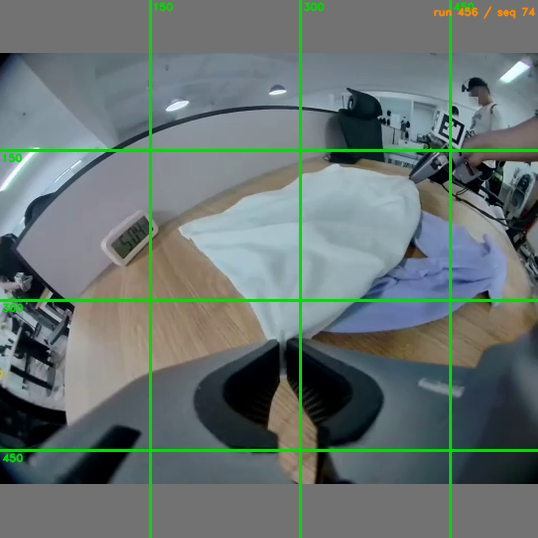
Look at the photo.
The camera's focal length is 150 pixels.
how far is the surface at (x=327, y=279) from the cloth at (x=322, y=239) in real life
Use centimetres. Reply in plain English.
Close to 4.6 centimetres.
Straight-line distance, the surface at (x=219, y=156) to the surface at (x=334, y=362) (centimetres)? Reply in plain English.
That's roughly 53.9 centimetres.
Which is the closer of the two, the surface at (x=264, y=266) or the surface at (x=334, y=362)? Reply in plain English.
The closer one is the surface at (x=334, y=362).
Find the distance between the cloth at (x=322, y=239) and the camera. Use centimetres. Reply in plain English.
Looks like 15.2 centimetres.
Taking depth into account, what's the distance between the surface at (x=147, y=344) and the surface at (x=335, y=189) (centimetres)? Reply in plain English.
Around 37.1 centimetres, point to point.
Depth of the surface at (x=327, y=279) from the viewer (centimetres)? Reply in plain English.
Somewhere near 13.2 centimetres.
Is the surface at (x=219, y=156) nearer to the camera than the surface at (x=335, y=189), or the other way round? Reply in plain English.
The surface at (x=335, y=189), it seems.
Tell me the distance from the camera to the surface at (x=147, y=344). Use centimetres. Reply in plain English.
Estimated at 13.9 centimetres.
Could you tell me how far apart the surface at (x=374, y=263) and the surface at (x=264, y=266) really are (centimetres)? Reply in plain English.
They're about 11.0 centimetres apart.
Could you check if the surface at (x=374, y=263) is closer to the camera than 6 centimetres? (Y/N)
N
